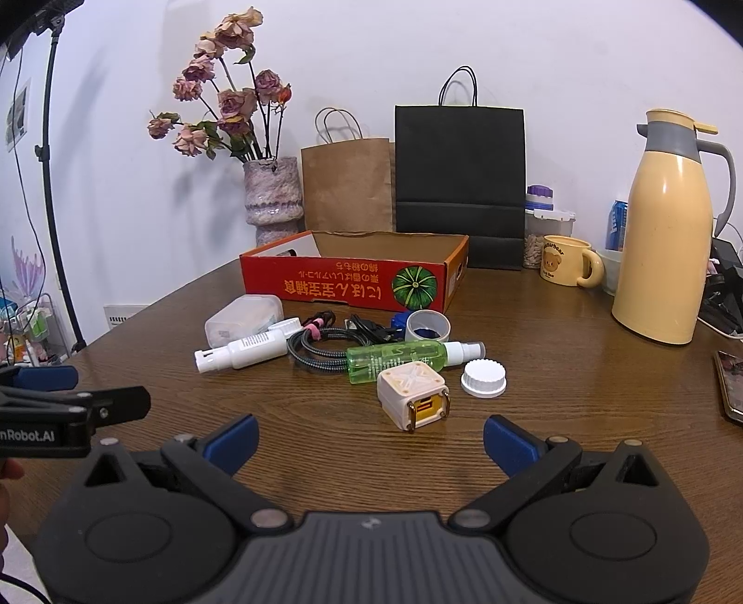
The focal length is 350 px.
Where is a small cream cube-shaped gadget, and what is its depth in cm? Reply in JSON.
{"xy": [413, 395], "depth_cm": 24.0}
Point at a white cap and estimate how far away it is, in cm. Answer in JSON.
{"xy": [483, 378], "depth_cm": 28.3}
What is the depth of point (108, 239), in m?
0.97
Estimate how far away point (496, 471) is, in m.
0.21
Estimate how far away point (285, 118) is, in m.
0.70
